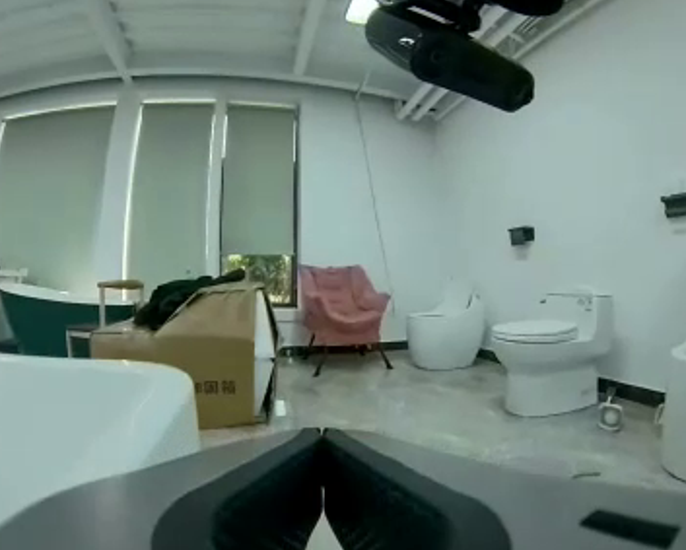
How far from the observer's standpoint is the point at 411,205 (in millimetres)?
3065

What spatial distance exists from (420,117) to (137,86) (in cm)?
302.9

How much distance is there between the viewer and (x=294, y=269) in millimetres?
2872

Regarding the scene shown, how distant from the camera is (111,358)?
3.335 feet

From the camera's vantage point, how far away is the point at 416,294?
3.034 meters

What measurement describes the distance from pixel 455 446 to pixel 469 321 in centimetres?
126.9

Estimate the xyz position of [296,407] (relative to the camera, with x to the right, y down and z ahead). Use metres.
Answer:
(-0.248, 0.724, 1.497)

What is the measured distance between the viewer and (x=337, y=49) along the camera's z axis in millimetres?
2414

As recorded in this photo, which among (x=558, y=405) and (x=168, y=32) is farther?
(x=168, y=32)

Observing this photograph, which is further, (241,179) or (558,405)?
(241,179)

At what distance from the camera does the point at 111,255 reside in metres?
2.217

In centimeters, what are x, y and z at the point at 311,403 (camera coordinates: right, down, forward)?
(-16.9, 72.8, 156.5)

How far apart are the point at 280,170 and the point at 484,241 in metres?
2.077

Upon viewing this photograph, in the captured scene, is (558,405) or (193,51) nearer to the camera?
(558,405)

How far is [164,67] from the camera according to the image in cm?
216.1

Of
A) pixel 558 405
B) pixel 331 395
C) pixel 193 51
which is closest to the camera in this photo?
pixel 558 405

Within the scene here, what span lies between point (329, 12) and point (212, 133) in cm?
155.4

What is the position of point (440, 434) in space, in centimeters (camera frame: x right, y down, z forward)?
(44.7, 71.3, 119.9)

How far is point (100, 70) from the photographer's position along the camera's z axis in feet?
6.432

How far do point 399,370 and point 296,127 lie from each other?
2573 mm

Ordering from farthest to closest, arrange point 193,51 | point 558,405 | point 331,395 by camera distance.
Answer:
point 193,51 > point 331,395 > point 558,405

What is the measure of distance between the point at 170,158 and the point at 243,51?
1.268 meters

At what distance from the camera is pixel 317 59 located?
2.523m
